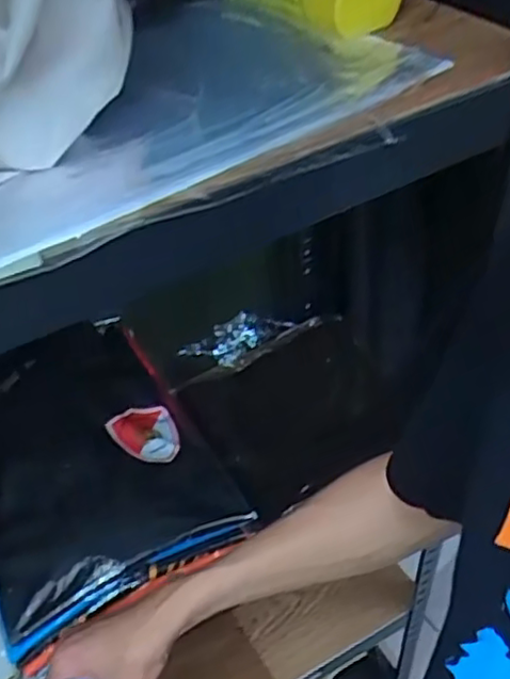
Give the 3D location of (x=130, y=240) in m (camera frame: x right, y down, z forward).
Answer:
(-0.068, -0.053, 0.385)

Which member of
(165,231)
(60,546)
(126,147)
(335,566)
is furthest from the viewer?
(60,546)

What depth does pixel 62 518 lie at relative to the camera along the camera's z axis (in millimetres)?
660

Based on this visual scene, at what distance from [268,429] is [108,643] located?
380mm

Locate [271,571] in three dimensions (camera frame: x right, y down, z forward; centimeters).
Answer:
(1.3, 18.4, 53.2)

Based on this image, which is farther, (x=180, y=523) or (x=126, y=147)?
(x=180, y=523)

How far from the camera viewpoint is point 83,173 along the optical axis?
1.392 ft

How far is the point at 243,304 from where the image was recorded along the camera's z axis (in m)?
0.977

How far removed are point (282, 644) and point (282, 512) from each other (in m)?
0.432

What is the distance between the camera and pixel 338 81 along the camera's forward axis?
0.478 m

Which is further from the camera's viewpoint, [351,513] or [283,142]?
[351,513]

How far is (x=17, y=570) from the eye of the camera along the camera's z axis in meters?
0.627

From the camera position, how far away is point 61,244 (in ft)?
1.255

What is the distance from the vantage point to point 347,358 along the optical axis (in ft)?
3.063

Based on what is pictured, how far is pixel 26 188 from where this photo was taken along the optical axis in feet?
1.405

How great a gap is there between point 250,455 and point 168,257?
0.453 m

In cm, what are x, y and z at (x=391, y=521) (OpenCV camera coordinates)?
(10.5, 14.1, 52.7)

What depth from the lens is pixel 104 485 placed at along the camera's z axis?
690mm

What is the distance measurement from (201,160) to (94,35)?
0.090 meters

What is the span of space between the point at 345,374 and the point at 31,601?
493 mm

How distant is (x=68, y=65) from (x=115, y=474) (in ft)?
1.367

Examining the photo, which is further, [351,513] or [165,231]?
[351,513]

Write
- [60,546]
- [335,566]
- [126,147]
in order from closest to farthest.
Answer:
1. [126,147]
2. [335,566]
3. [60,546]
